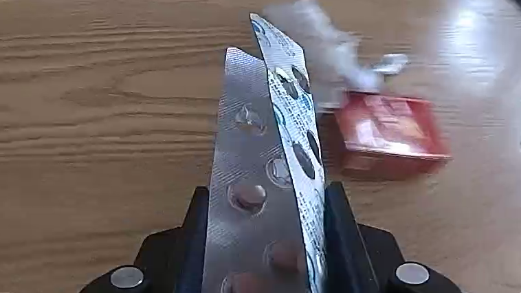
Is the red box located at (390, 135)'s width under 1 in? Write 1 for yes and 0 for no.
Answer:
0
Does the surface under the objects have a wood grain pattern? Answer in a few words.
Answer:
Yes, it does.
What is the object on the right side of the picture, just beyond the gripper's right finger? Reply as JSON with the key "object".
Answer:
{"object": "red box"}
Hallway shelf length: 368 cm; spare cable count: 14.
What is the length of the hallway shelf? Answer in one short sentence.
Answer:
The hallway shelf is 368 cm long.
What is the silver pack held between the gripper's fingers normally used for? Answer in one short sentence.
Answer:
It is used to hold and protect individual pills until they are taken.
